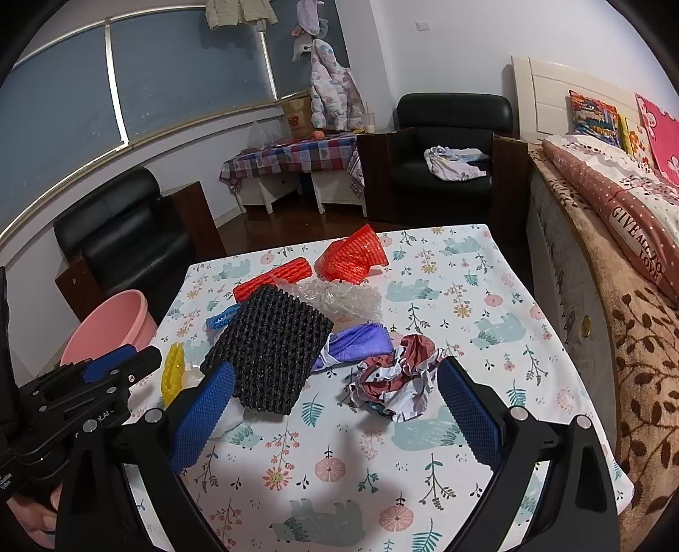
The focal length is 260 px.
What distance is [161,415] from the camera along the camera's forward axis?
6.1 centimetres

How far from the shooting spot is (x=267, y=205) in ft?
6.589

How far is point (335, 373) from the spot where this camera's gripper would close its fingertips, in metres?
0.109

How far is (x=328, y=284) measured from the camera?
0.242m

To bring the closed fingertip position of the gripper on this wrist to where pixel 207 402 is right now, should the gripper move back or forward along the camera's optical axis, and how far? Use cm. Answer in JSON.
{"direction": "back", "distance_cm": 4.8}

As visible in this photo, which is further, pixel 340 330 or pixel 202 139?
pixel 202 139

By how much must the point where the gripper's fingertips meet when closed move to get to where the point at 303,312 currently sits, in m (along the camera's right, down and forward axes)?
(-0.029, -0.016, 0.084)

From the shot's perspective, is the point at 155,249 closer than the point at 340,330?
No

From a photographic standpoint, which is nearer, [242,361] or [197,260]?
[242,361]

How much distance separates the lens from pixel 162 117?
4.238ft

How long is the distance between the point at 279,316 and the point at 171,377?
0.104 m

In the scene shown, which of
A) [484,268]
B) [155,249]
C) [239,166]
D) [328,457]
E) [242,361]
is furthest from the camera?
[239,166]

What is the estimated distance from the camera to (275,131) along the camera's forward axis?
2.252 meters

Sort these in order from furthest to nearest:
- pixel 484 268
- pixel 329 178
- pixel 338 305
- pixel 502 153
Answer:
pixel 329 178, pixel 502 153, pixel 484 268, pixel 338 305

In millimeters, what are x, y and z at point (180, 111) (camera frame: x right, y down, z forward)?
(-1199, -1358, 1391)

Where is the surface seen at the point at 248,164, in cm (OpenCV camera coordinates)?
(-68.5, -95.4, 178.6)

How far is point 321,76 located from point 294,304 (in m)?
1.838

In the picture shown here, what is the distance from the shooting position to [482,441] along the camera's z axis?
6.6cm

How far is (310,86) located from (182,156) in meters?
1.084

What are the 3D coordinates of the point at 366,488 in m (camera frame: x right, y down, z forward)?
(0.020, 0.139, 0.141)

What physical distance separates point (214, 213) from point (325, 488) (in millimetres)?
2261

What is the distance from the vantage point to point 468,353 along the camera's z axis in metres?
0.215

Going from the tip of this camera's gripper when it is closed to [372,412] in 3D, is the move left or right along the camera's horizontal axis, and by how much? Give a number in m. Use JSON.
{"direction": "right", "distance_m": 0.027}

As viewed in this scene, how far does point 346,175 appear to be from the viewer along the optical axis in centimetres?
150.3

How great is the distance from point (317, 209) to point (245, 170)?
669 mm

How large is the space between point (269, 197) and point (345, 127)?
831 millimetres

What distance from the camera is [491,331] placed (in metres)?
0.227
